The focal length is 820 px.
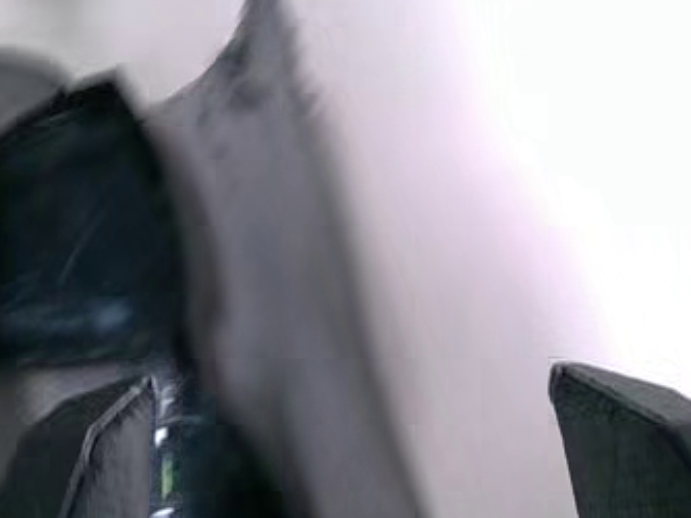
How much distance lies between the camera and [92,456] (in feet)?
0.235

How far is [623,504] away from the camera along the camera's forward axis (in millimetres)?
82

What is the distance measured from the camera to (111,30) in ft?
0.665

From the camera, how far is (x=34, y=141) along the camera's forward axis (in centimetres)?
15.4

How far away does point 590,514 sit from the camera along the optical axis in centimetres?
9.1

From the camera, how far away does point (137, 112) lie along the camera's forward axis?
16.4 centimetres

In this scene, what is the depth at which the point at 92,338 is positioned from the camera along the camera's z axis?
14.8 centimetres

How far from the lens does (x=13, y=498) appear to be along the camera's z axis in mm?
65
